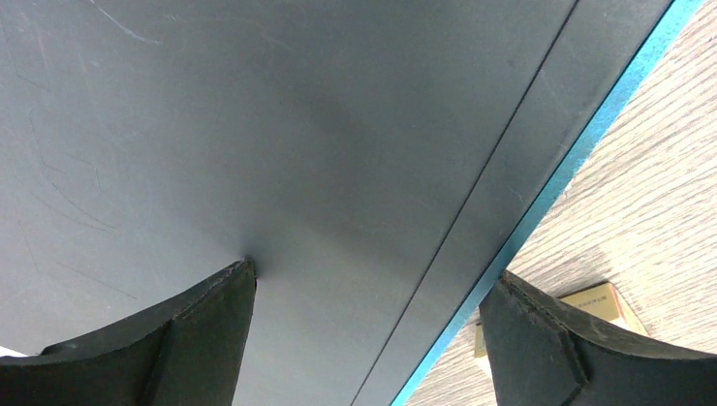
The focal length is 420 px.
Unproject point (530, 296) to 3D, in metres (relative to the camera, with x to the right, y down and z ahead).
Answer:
(0.043, 0.023, 0.102)

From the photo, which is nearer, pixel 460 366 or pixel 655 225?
pixel 655 225

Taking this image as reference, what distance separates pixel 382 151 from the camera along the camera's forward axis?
0.108 m

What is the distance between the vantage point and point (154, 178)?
135 mm

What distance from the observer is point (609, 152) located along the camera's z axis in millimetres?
138

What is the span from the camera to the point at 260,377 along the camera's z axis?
19.4cm

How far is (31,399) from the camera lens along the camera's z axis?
0.168ft

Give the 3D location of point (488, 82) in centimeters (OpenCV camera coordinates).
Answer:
(2.9, -2.6, 9.2)

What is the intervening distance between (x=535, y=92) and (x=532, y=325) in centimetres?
5.1

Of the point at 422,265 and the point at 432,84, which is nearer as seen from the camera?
the point at 432,84

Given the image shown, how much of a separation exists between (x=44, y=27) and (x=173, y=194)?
0.054 meters

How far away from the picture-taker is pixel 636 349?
6.6 cm

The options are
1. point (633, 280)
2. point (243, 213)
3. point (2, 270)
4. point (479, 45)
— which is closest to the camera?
point (479, 45)

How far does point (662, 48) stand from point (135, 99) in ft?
0.419

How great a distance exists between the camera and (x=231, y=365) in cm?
11.8

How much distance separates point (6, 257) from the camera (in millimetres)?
183

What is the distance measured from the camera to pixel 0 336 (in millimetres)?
234

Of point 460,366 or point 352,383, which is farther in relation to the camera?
point 460,366

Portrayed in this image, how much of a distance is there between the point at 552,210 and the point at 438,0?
10.1cm

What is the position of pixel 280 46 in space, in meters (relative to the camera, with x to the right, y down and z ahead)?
(-0.018, -0.036, 0.099)

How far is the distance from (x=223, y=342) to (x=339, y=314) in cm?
5.0

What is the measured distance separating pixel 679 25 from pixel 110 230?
176mm

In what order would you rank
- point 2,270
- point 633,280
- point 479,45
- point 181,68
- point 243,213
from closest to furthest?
point 479,45, point 181,68, point 243,213, point 633,280, point 2,270
